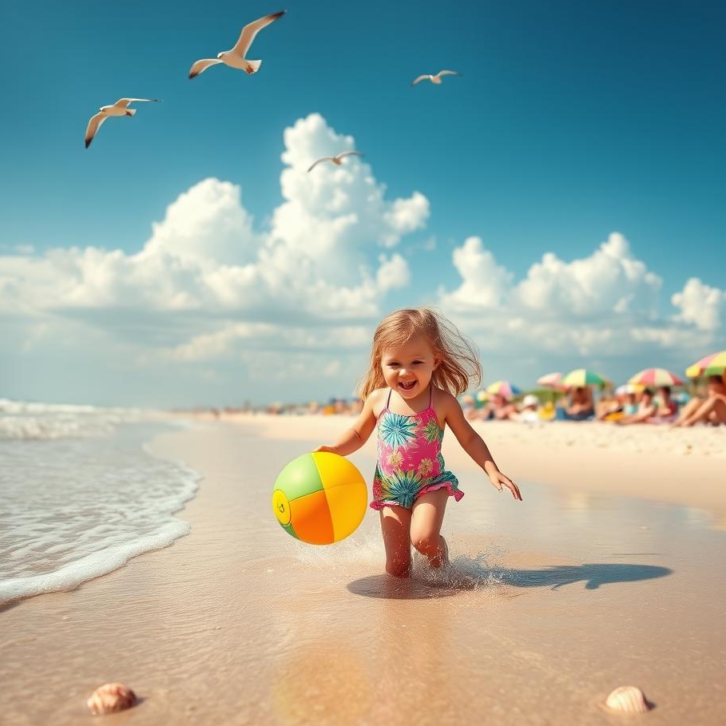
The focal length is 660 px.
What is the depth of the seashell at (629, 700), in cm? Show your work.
Endpoints: (605, 702), (648, 702)
Actual span ≈ 13.9 cm
Span in the image = 648 - 605 = 43 px
Distance from the camera = focal length * actual span / span in the image = 660 * 13.9 / 43 = 213.3 cm
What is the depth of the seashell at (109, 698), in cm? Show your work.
Endpoints: (86, 703), (136, 694)
Actual span ≈ 16.4 cm
Span in the image = sqrt((136 - 86)^2 + (703 - 694)^2) = 51 px
Distance from the camera = focal length * actual span / span in the image = 660 * 16.4 / 51 = 212.2 cm
